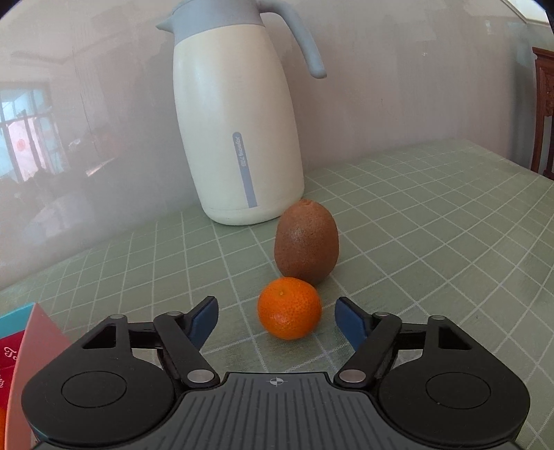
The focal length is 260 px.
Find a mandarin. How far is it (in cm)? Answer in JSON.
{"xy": [289, 307], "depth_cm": 13.8}
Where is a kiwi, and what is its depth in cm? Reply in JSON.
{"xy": [306, 240], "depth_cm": 16.4}
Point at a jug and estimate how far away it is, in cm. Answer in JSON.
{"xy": [235, 138], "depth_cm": 22.4}
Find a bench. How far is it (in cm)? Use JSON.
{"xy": [432, 242], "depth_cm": 20.4}
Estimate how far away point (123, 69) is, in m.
0.244
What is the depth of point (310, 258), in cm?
16.6
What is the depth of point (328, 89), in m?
0.347
